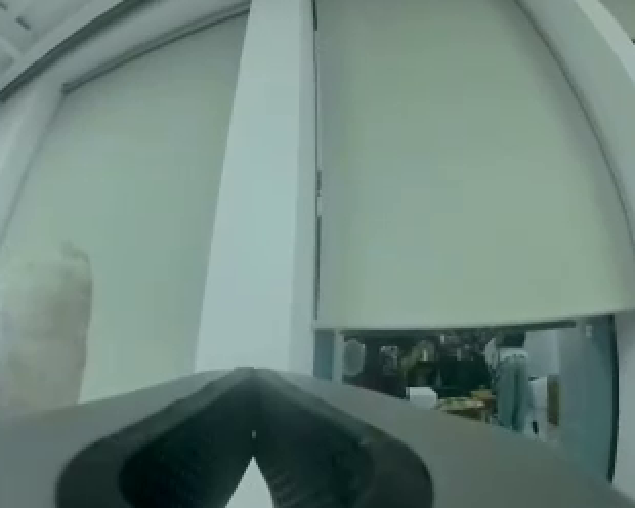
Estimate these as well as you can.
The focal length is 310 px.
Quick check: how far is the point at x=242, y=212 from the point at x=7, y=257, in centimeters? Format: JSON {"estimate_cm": 146.7}
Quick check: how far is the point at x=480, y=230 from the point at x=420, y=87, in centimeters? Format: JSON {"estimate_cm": 45.9}
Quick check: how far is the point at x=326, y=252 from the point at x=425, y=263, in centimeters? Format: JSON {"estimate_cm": 22.7}
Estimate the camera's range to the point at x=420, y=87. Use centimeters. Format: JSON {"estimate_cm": 82.7}
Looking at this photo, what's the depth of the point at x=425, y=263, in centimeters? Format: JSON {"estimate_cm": 69.2}
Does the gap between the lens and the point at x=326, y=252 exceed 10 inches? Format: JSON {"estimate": true}
